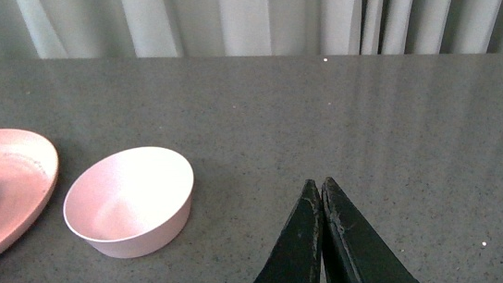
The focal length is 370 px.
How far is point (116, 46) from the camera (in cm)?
73.9
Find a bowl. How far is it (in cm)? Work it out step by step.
Position in the image: (127, 205)
Opposite edges: (65, 202), (190, 202)
Span in the image = 190 - 65 = 125 px
Physical span ≈ 12.2 cm
Distance = focal length * physical span / span in the image = 370 * 12.2 / 125 = 36.1 cm
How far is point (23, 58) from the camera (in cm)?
71.5
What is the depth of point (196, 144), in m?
0.487
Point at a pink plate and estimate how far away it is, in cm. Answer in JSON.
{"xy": [26, 159], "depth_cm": 44.8}
